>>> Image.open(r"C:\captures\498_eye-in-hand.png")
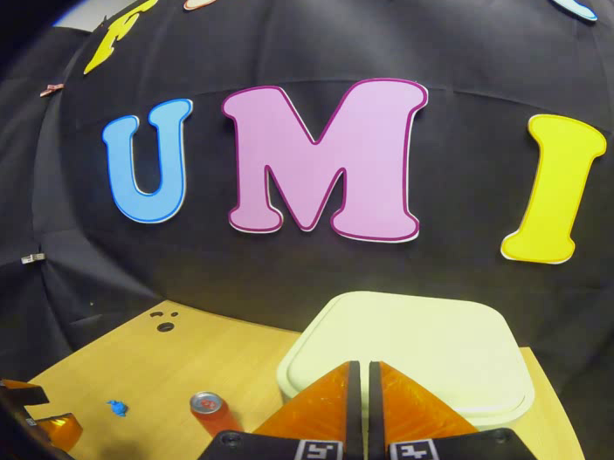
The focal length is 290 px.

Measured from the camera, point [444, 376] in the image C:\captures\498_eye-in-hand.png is 16.4cm away.
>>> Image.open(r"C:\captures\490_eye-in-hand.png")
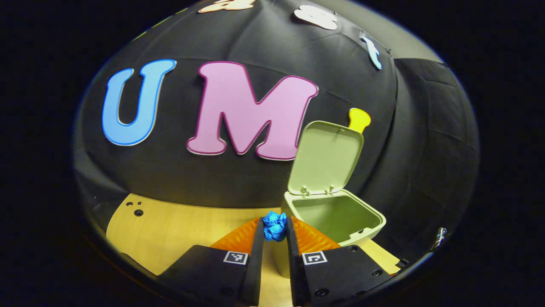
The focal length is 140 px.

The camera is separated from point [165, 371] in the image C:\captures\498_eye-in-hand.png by 51.9cm.
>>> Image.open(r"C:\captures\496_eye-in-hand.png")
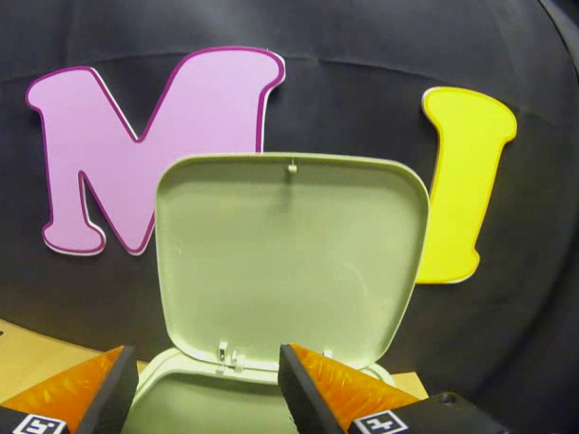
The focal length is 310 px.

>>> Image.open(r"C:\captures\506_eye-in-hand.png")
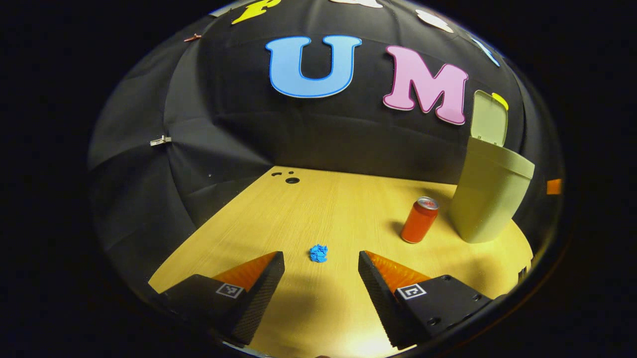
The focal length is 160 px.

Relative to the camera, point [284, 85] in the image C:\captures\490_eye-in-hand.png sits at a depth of 34.1cm.
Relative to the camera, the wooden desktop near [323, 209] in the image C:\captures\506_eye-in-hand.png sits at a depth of 43.0cm.
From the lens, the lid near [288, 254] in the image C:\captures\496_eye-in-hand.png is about 20.8cm away.
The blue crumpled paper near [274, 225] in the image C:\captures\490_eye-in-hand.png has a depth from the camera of 12.3cm.
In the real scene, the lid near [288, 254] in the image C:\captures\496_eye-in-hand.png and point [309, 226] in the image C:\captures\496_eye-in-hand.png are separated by 2.6cm, point to point.
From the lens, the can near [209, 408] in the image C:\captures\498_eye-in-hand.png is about 31.5cm away.
